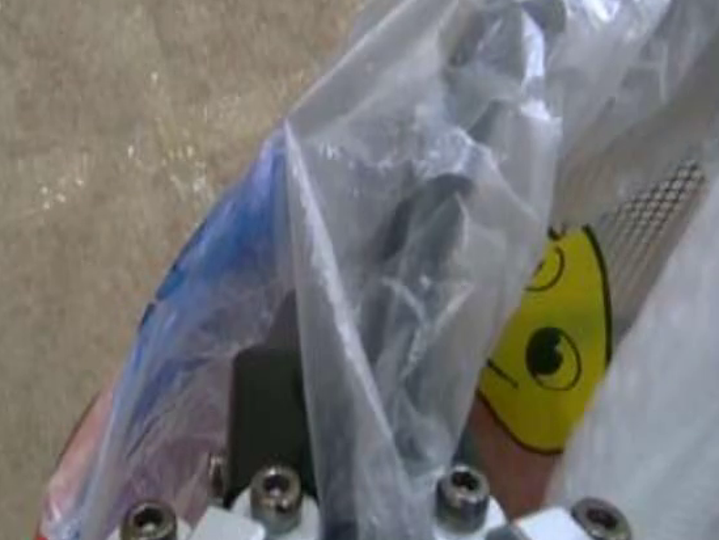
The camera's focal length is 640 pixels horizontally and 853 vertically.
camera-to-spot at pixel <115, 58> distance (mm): 562
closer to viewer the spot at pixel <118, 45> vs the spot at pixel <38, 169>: spot at pixel <38, 169>
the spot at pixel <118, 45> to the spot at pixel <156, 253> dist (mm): 163
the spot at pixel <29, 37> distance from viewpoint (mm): 529
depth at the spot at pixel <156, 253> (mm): 509
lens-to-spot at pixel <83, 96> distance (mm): 533
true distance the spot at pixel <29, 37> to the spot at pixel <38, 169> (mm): 103
